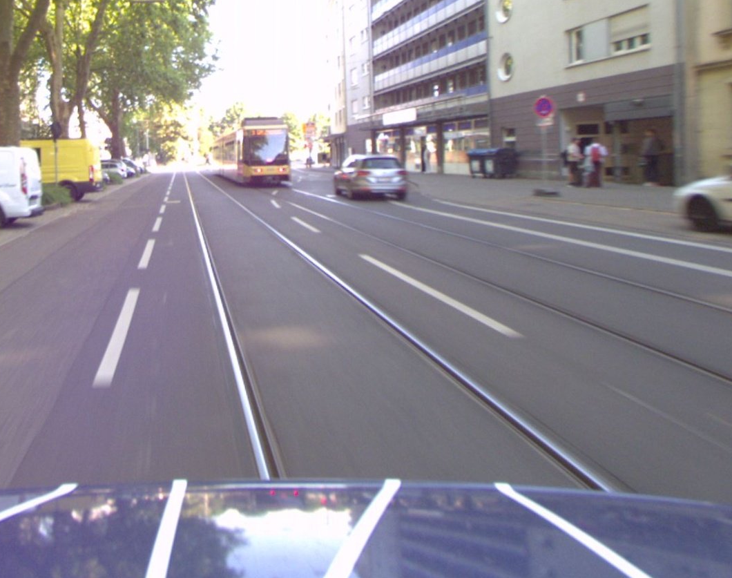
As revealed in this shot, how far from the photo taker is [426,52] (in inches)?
1757

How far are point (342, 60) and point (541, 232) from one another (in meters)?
50.9

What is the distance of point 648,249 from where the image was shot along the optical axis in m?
11.0

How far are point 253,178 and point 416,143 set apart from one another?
55.5 ft

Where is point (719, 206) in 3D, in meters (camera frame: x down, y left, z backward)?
(-1.49, -5.39, -12.16)

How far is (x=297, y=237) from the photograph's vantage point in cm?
1201

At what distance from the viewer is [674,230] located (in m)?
13.2

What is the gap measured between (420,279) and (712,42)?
1683 centimetres

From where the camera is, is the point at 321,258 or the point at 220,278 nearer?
the point at 220,278

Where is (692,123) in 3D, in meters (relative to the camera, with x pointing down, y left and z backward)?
(-5.21, -9.37, -22.02)

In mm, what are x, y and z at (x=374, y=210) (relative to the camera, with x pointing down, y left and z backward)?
(-2118, -80, -17377)

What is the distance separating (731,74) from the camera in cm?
2036

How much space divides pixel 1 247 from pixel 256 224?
5590mm

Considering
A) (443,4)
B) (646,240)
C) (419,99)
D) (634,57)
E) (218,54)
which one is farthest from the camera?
(218,54)

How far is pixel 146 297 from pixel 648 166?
824 inches

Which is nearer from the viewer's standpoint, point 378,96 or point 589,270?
point 589,270

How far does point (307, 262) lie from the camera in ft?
31.2

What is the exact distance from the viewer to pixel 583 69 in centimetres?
2620

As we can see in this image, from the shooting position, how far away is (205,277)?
28.4 ft

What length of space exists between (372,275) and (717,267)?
4.23 metres

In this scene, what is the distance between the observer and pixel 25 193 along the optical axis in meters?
13.0

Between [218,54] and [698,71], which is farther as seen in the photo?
[218,54]

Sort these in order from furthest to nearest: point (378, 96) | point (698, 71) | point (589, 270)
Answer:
point (378, 96)
point (698, 71)
point (589, 270)
